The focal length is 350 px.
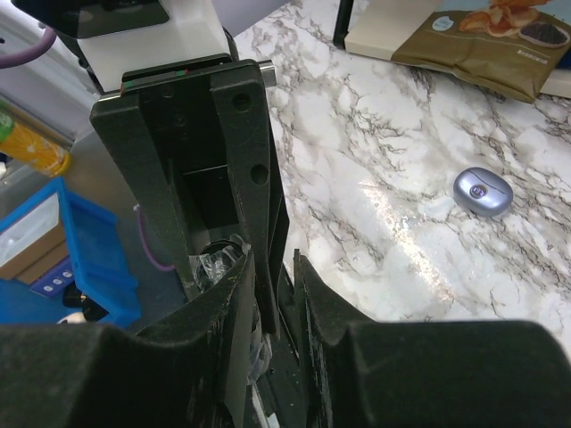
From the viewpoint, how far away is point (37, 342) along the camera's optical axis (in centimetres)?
3.3

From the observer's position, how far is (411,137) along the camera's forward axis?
1.558ft

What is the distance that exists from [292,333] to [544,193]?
1.099 ft

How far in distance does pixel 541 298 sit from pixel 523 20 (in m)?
0.321

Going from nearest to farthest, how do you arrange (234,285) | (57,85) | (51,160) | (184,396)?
(184,396), (234,285), (57,85), (51,160)

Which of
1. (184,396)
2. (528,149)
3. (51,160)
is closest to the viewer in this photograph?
(184,396)

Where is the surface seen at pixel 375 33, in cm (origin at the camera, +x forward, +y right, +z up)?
(52.9, 13.3, 27.8)

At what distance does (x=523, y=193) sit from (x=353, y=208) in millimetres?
196

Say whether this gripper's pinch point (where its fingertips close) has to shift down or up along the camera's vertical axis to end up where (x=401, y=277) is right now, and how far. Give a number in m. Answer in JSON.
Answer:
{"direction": "down", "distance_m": 0.053}

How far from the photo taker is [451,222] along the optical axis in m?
0.414

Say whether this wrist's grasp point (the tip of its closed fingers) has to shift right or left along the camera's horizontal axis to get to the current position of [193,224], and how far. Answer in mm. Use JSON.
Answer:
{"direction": "left", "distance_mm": 41}

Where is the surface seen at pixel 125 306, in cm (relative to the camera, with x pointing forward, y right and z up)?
(47.2, -22.0, -12.3)

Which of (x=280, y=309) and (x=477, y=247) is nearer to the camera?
(x=477, y=247)

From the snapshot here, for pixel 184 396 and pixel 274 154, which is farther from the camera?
pixel 274 154

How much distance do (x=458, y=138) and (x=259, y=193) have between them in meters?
0.384

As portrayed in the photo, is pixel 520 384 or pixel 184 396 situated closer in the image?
pixel 520 384

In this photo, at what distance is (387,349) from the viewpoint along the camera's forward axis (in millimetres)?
33

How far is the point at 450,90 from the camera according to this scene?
0.481m

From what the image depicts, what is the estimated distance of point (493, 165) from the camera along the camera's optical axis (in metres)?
0.423

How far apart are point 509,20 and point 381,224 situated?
0.292 m

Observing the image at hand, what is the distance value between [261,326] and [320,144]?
40.8 centimetres

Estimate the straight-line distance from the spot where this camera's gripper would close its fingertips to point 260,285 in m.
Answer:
0.020

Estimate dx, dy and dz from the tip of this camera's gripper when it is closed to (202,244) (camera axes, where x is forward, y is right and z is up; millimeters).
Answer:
(37, -40, 4)

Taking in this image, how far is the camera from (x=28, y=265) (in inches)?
19.99

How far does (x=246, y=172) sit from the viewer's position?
6.23 inches

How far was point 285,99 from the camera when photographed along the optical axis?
0.581m

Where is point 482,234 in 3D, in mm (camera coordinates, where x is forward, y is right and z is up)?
(398, 222, -22)
